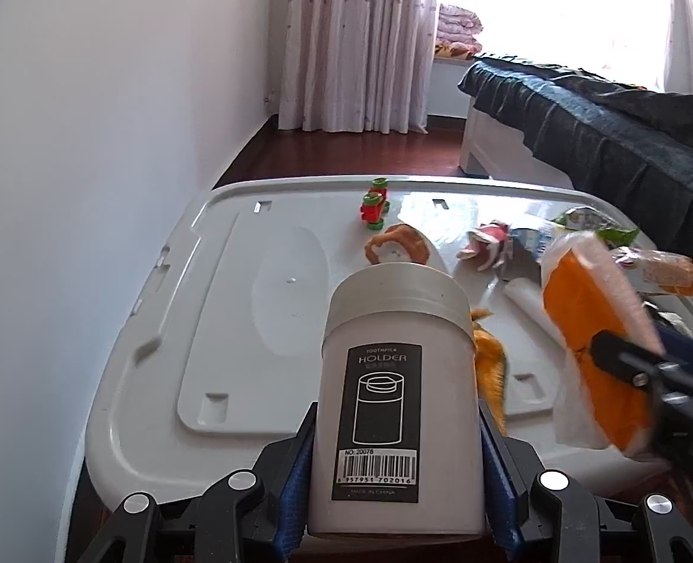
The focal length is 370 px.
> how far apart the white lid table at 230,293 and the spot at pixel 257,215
0.142m
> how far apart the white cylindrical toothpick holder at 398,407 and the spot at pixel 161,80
0.945m
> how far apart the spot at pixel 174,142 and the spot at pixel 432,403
0.980m
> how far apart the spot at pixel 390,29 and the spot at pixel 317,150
0.749m
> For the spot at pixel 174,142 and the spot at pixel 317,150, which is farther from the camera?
the spot at pixel 317,150
